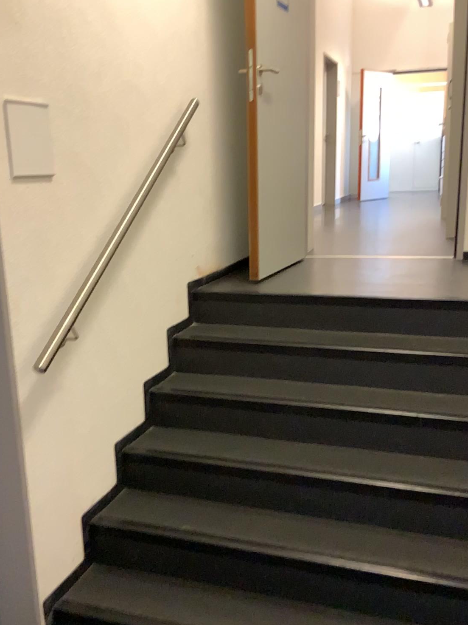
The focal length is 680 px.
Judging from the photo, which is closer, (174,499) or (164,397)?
(174,499)

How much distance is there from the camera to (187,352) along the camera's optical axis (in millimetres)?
3118

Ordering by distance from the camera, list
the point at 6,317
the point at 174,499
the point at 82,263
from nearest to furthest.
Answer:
the point at 6,317 < the point at 82,263 < the point at 174,499

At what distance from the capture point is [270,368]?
2.94 metres

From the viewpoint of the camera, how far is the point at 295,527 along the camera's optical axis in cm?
238

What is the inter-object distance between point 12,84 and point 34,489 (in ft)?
4.09

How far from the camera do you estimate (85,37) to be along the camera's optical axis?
2316 millimetres

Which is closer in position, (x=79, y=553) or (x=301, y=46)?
(x=79, y=553)

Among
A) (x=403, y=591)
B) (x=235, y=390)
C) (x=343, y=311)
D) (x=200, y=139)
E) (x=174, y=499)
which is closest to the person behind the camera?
(x=403, y=591)

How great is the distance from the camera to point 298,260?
376 centimetres

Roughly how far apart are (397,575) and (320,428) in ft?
2.29

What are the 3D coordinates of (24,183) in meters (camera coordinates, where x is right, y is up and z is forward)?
(-0.63, 0.39, 2.05)

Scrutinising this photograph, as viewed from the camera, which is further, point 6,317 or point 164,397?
point 164,397

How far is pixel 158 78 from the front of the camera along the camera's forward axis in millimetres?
2907

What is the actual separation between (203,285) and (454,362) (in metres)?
1.31

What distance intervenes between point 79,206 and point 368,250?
2.30 meters

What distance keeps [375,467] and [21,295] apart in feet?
4.48

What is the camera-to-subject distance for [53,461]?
7.47 feet

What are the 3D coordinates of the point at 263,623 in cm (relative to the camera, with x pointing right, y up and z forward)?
(9, -99, 213)

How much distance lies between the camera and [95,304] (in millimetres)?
2458

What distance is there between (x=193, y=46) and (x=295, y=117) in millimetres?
644

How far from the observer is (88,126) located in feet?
7.81

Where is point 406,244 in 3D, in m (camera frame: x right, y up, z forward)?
(1.10, 0.43, 4.35)
